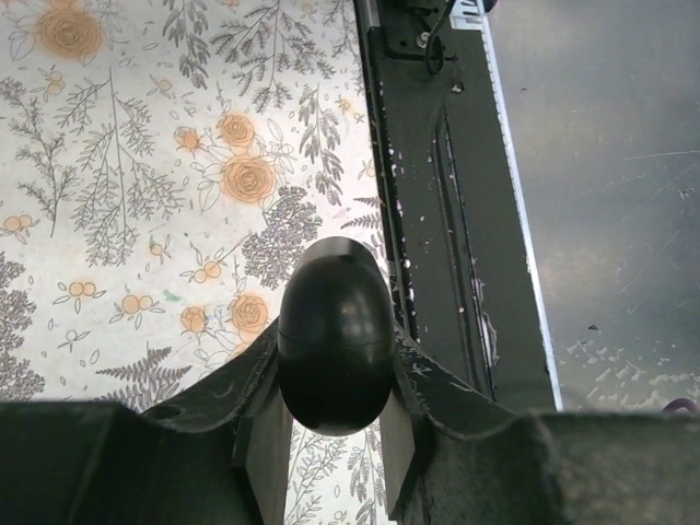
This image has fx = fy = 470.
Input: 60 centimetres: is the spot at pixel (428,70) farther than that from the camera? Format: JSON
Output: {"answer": false}
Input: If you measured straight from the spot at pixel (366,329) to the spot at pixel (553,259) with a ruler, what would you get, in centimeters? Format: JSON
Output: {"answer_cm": 39.3}
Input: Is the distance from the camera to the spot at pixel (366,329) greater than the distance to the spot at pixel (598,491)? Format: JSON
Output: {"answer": true}
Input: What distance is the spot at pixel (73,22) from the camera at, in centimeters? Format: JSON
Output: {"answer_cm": 35.5}
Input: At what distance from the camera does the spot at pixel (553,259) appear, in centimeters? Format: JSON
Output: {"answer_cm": 43.8}
